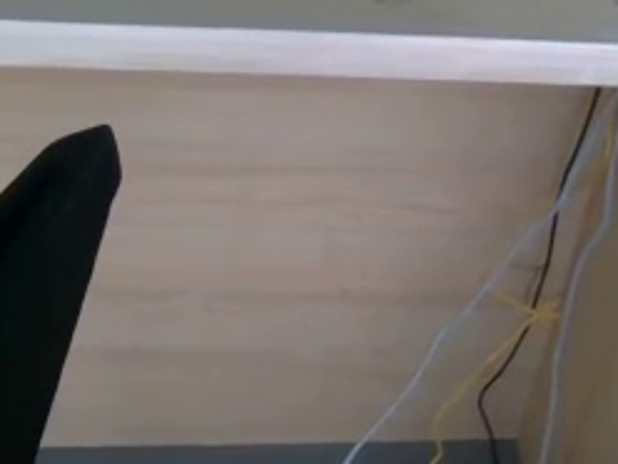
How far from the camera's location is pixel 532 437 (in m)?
1.13

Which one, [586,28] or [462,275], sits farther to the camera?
[462,275]

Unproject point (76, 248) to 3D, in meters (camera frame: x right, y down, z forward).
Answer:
(-0.032, 0.002, 0.114)

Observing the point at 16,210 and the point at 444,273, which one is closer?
the point at 16,210

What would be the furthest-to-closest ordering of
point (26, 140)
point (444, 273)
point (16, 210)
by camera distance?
point (444, 273) > point (26, 140) > point (16, 210)

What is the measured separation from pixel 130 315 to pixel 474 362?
1.488 feet

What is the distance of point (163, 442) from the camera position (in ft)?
3.93

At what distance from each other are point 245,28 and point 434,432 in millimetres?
992

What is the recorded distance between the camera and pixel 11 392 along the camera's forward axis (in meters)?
0.09

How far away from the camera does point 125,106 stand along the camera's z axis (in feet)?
2.73

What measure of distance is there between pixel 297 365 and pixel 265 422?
13.0 cm

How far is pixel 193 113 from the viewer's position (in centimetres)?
83.9

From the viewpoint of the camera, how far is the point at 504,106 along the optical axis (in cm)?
84.1

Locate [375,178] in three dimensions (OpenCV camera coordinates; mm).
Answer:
(68, -59, 898)

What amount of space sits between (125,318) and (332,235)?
28.6 cm

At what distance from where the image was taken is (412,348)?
1074 mm

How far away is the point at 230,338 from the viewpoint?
3.475ft

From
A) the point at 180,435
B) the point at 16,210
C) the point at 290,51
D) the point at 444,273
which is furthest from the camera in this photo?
the point at 180,435

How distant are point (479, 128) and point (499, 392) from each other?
1.428 ft

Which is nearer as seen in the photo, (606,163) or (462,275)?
(606,163)

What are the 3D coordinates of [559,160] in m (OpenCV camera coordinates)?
(0.275, -0.078, 0.884)

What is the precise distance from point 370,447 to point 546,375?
277 mm

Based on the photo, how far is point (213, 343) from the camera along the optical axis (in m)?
1.06
